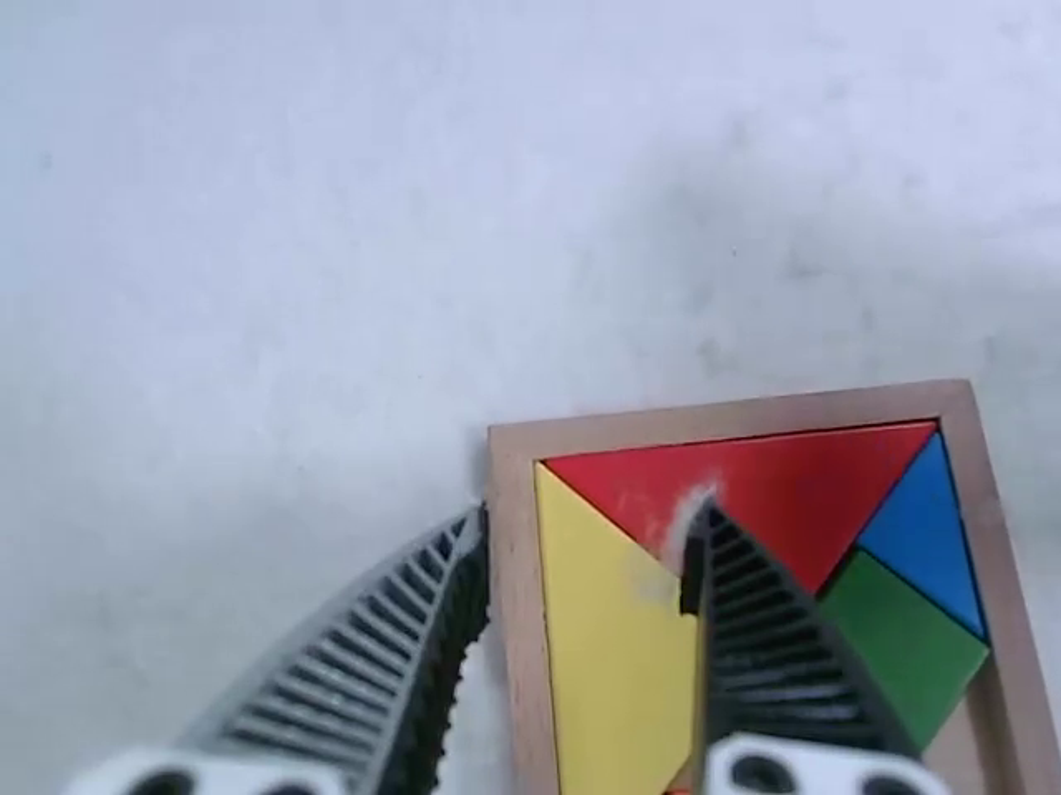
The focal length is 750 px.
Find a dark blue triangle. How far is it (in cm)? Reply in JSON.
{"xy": [915, 537], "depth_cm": 17.1}
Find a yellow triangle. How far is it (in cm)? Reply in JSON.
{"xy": [620, 641], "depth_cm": 16.8}
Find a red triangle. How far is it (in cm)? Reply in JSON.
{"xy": [804, 492], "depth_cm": 17.4}
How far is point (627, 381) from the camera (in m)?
0.190
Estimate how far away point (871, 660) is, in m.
0.165
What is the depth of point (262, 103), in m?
0.211
